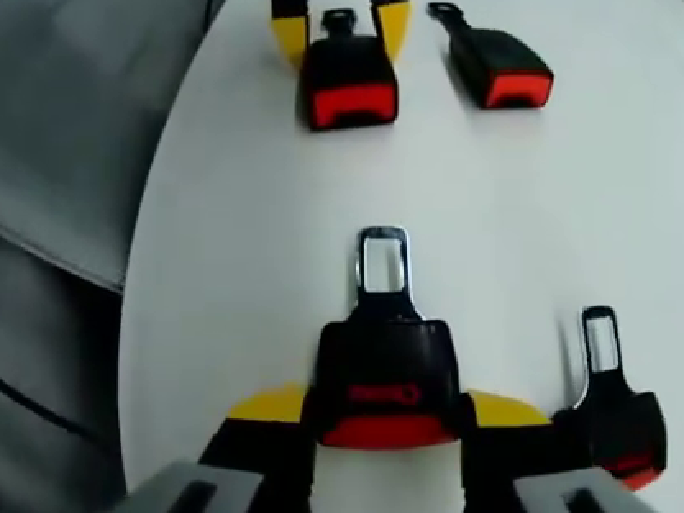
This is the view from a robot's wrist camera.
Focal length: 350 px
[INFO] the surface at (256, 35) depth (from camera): 24.9cm
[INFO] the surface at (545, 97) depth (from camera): 17.4cm
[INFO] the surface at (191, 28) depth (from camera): 27.9cm
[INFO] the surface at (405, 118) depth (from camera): 18.9cm
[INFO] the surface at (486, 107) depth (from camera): 18.2cm
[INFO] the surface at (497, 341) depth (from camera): 13.3cm
